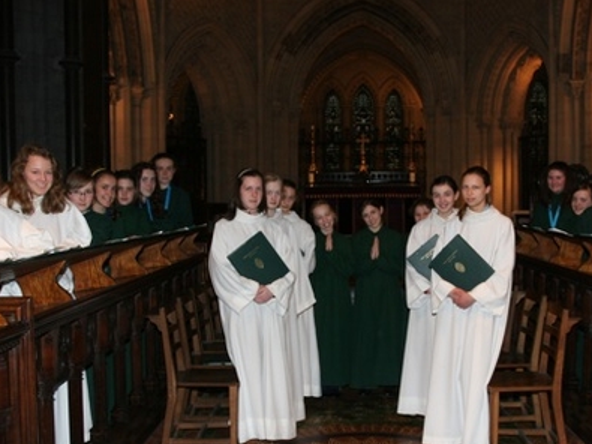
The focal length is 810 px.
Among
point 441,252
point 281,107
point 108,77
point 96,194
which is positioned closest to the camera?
point 441,252

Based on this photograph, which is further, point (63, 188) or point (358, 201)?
point (358, 201)

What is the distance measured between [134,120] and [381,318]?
1085 centimetres

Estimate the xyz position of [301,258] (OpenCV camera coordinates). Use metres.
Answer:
(0.05, 0.28, 6.23)

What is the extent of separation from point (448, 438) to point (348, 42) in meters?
21.1

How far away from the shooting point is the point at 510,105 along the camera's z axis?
19.5 m

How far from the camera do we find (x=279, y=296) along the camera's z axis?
17.8 ft

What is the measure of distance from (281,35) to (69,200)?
15.2m

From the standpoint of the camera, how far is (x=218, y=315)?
8.09m

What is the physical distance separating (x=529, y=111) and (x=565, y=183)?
527 inches

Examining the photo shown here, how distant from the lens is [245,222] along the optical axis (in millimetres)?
5502

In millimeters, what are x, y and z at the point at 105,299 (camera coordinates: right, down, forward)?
(-1033, 421, 4507)

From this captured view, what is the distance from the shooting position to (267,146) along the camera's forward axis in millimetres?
20434

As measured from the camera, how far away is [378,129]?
92.9ft

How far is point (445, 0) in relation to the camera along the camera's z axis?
2000 cm

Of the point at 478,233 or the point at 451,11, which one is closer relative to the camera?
the point at 478,233

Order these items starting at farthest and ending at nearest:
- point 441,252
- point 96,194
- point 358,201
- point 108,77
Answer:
point 358,201 > point 108,77 > point 96,194 > point 441,252

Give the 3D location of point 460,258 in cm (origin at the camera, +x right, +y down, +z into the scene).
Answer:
(101, 23, 495)

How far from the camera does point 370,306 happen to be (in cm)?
690

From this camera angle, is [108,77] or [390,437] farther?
[108,77]

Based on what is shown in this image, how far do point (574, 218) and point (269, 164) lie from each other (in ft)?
46.5

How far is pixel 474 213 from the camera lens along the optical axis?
17.1ft

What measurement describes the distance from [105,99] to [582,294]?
7.97m
